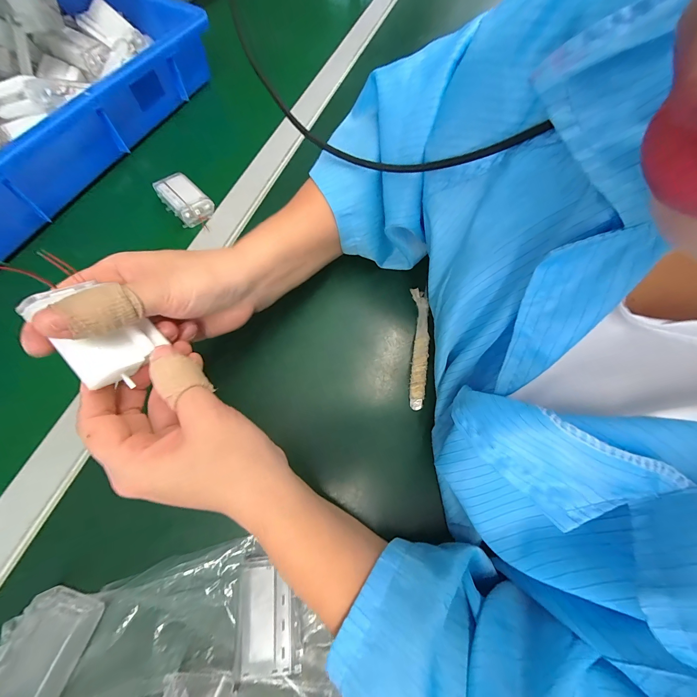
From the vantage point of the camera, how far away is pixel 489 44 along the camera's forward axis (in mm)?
176

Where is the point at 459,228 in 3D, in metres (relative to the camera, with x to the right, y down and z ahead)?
(0.087, -0.095, 0.234)

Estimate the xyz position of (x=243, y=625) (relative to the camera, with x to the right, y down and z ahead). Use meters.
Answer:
(-0.067, 0.176, 0.188)

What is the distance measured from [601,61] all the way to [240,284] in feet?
0.672

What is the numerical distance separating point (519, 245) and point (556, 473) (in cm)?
12.4

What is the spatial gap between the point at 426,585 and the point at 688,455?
0.430 ft

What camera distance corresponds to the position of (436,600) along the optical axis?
15.3cm

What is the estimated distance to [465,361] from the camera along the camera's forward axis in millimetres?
199

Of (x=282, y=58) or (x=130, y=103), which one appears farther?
(x=282, y=58)

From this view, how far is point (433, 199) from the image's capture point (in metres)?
0.232

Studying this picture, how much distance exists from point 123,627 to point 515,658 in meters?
0.234

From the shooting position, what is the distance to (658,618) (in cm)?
9.6

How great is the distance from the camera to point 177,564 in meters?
0.205

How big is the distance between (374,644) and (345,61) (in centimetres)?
68.2

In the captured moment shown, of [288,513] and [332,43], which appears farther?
[332,43]

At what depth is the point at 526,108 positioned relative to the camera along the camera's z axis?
17.8cm

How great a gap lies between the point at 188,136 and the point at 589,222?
51.9cm

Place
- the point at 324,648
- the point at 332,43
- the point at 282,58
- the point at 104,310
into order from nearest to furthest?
the point at 104,310 < the point at 324,648 < the point at 282,58 < the point at 332,43

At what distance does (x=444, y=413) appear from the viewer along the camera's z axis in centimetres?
22.5

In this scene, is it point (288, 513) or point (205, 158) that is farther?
point (205, 158)

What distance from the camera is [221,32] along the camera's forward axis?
642 mm

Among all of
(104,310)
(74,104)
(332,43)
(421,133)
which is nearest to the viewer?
(104,310)

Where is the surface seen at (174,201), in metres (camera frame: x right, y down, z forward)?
(-0.189, -0.160, 0.323)
